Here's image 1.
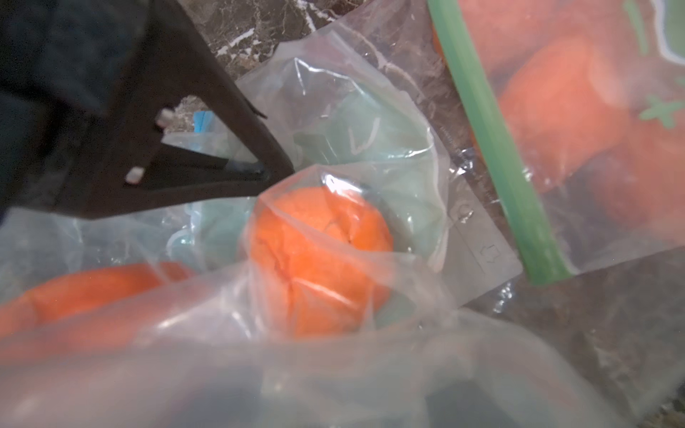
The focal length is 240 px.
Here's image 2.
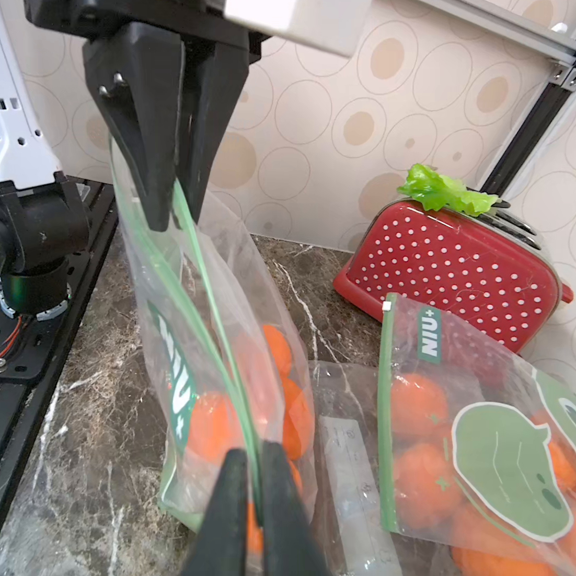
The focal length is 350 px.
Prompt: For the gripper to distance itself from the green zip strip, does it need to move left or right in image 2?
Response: left

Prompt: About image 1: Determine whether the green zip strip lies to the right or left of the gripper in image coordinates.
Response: right

